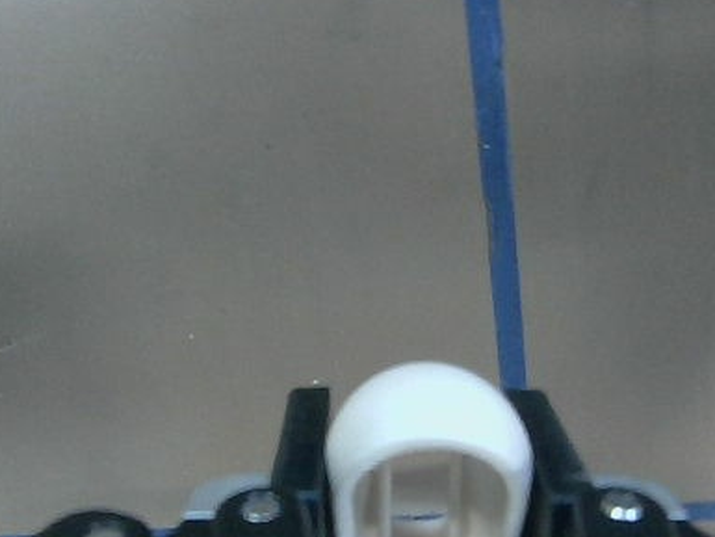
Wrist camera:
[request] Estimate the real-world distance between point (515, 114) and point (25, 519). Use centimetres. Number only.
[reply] 26.3
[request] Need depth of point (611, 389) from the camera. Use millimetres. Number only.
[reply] 313
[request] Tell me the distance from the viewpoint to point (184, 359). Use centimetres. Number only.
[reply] 32.3
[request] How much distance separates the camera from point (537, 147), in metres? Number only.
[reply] 0.276
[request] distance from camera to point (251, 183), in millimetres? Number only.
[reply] 290
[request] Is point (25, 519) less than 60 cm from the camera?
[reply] Yep.
